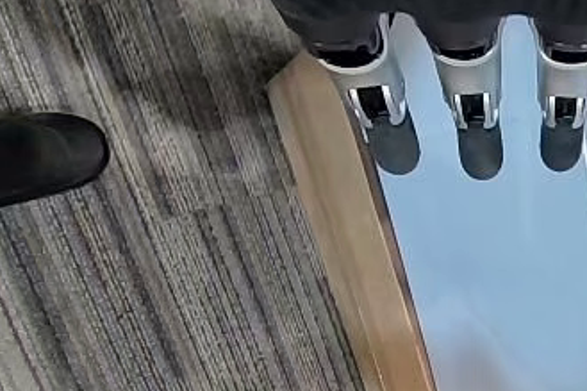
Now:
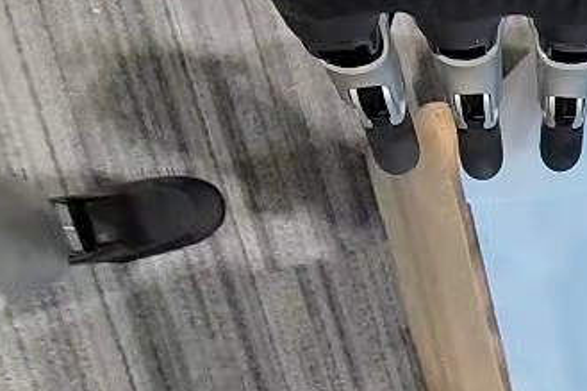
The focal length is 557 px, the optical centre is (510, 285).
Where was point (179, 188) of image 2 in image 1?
[53, 127]
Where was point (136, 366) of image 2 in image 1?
[20, 319]
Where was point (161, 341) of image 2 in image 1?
[46, 292]
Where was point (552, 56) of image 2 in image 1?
on the gripper
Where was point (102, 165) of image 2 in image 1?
out of view
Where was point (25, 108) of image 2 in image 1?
out of view
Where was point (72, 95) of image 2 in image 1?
out of view
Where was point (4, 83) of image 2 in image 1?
out of view
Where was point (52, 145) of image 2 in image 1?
out of view
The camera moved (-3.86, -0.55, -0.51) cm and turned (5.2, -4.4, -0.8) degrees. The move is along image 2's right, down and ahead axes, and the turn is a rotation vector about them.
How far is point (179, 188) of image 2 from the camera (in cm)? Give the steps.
Same point in image 1: (53, 127)
Lens distortion: small
Corrected for the turn = (53, 127) rotated by (-5.2, 4.4, 0.8) degrees = (131, 182)
Disparity in x = 131 - 179 = -48 px
Pixels from centre = 131 - 510 = -379 px
Depth = (focal length * move right - pixels from centre * move ahead) / disparity = (557 * (-3.86) - (-379) * (-0.51)) / (-48) = (-2150.02 - 193.29) / (-48) = -2343.31 / (-48) = 48.8 cm
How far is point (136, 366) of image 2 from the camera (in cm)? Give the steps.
Same point in image 1: (20, 319)
Lens distortion: small
Corrected for the turn = (20, 319) rotated by (-5.2, 4.4, 0.8) degrees = (87, 360)
Disparity in x = 87 - 136 = -49 px
Pixels from centre = 87 - 510 = -423 px
Depth = (focal length * move right - pixels from centre * move ahead) / disparity = (557 * (-3.86) - (-423) * (-0.51)) / (-49) = (-2150.02 - 215.73) / (-49) = -2365.75 / (-49) = 48.3 cm
